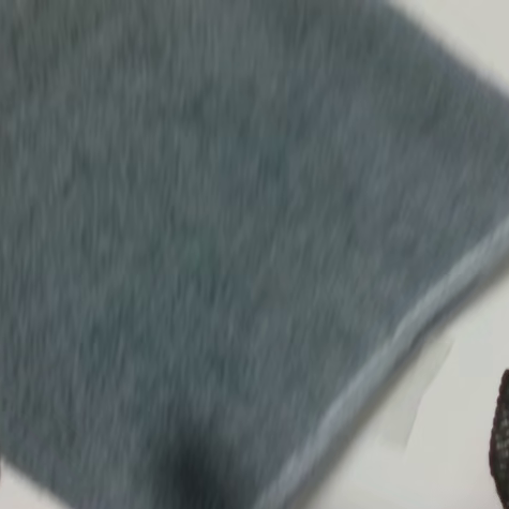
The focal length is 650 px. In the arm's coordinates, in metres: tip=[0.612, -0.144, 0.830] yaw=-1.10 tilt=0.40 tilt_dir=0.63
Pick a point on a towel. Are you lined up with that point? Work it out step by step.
Towel: pixel (175, 237)
Spot straight below the gripper: (237, 359)
Gap right in the picture ≈ -0.018 m
Gap up in the picture ≈ 0.035 m
Picture right, in the arm's axes = (cos(yaw), sin(yaw)) = (cos(-1.10), sin(-1.10)) = (0.454, -0.891)
Picture up, in the arm's axes = (-sin(yaw), cos(yaw)) = (0.891, 0.454)
Move = gap right × picture right + gap up × picture up = -0.018 × (0.454, -0.891) + 0.035 × (0.891, 0.454) = (0.023, 0.032) m
Target = tip + move = (0.612, -0.144) + (0.023, 0.032) = (0.635, -0.112) m
Distance to move = √(0.023² + 0.032²) = 0.039 m
Lined up (within 0.02 m)? 0.039 ≥ 0.02, so no
